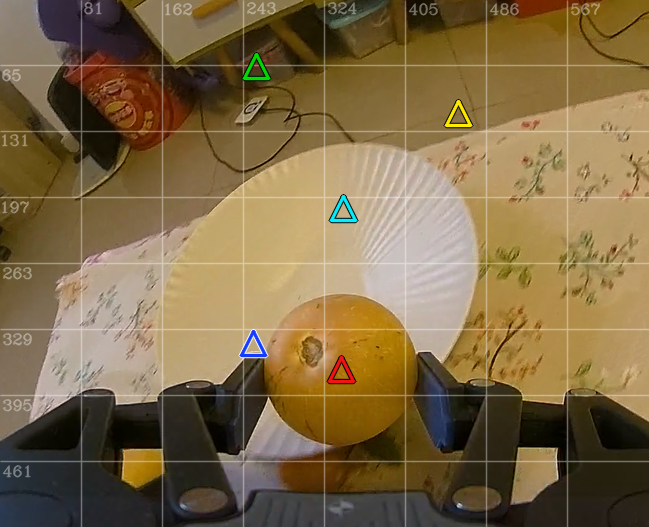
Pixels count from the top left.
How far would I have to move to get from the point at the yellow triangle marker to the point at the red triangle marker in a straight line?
approximately 78.3 cm
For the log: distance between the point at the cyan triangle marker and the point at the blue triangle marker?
approximately 10.6 cm
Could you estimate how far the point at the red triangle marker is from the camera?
approximately 12.7 cm
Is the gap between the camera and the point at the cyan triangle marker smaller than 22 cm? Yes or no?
no
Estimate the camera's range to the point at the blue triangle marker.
approximately 29.1 cm
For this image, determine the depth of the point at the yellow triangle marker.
approximately 80.4 cm
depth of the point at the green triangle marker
approximately 109.2 cm
